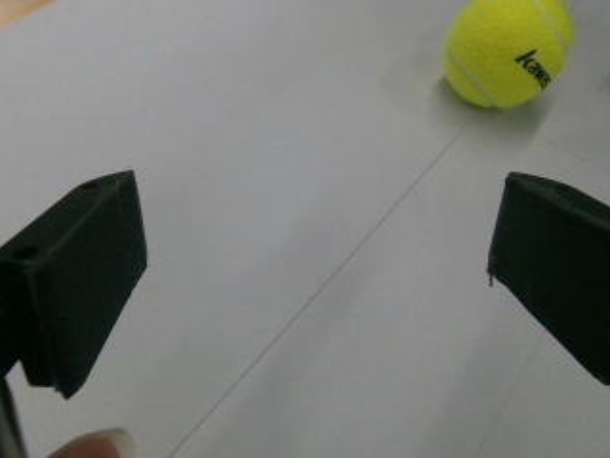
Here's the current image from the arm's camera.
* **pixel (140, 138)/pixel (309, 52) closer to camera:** Pixel (140, 138).
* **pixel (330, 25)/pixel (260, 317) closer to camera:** Pixel (260, 317).
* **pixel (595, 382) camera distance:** 0.183 m.
